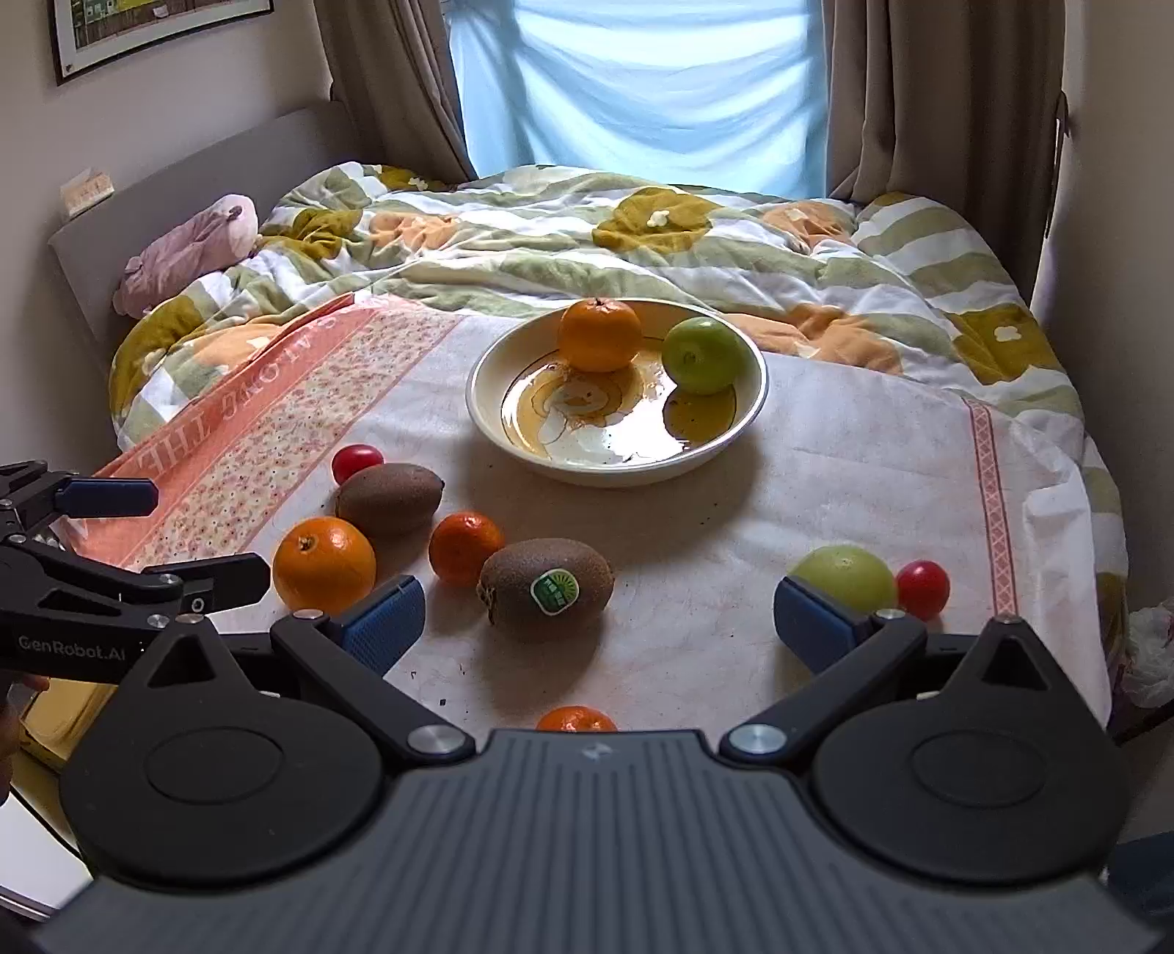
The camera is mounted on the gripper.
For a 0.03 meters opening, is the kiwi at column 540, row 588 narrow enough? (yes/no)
no
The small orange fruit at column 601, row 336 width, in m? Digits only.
0.060
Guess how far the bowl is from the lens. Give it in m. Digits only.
0.388
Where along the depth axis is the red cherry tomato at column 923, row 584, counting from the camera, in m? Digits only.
0.227
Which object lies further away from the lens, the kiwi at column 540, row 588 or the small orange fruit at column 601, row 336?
small orange fruit
